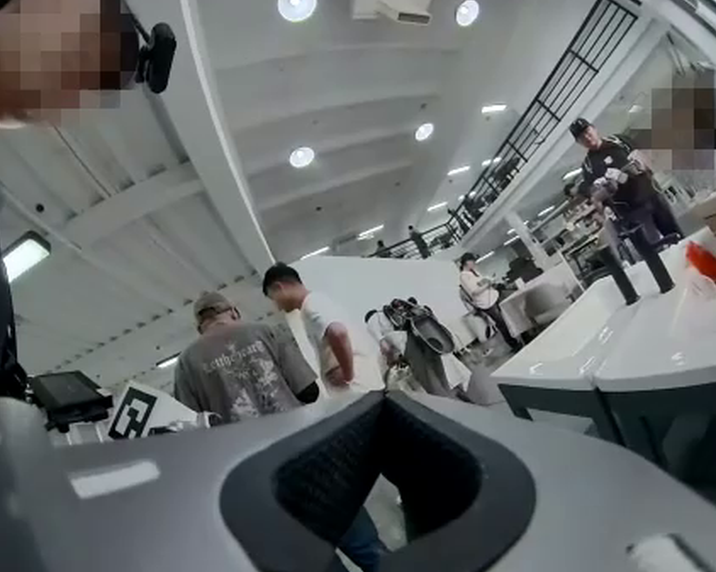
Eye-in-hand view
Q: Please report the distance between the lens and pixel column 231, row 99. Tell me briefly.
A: Roughly 3.69 meters from the viewpoint.
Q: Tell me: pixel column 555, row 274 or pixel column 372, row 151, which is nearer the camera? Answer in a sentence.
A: Pixel column 555, row 274 is nearer the lens.
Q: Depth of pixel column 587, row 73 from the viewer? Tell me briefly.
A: Somewhere near 2.54 meters.
